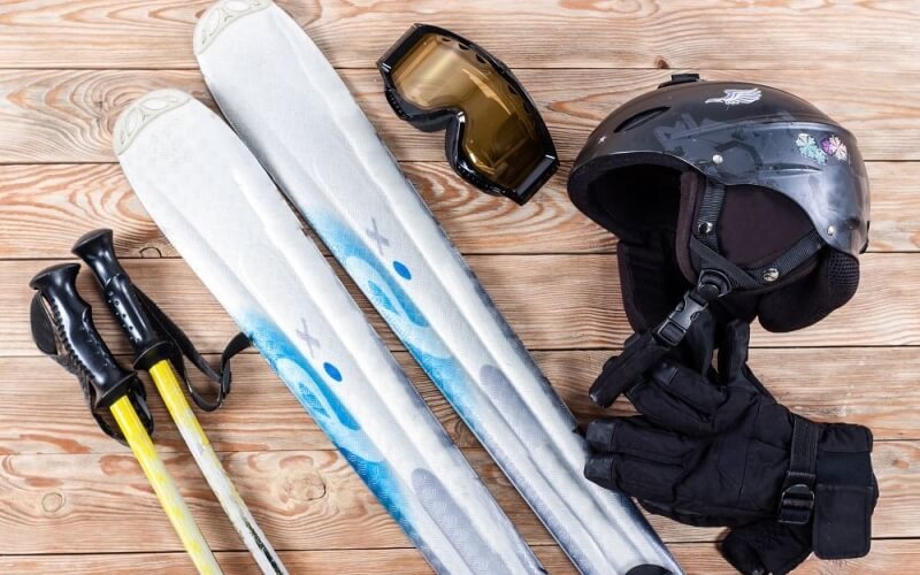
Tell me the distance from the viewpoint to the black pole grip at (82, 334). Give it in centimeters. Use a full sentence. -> The distance between the lens and the black pole grip at (82, 334) is 100.4 centimeters.
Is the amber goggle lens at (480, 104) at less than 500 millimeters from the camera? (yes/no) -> No
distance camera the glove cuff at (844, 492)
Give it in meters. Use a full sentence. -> The glove cuff at (844, 492) lies at roughly 1.005 meters from the camera.
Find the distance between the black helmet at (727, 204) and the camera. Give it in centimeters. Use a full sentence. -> The black helmet at (727, 204) is at a depth of 95.8 centimeters.
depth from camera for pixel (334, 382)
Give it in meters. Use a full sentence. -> Relative to the camera, pixel (334, 382) sits at a depth of 1.042 meters.
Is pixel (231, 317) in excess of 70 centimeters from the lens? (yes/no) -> Yes
